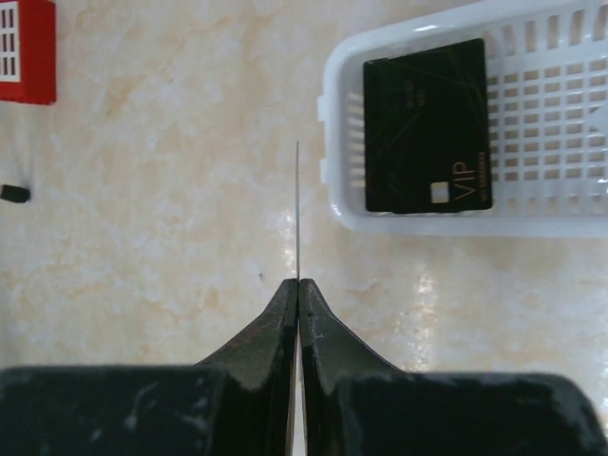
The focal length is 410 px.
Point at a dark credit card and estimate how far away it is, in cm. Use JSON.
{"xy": [428, 168], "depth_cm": 21.9}
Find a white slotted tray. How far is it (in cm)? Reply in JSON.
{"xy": [598, 66], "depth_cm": 19.7}
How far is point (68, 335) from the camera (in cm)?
46.9
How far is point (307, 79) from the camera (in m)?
0.280
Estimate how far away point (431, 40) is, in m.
0.211
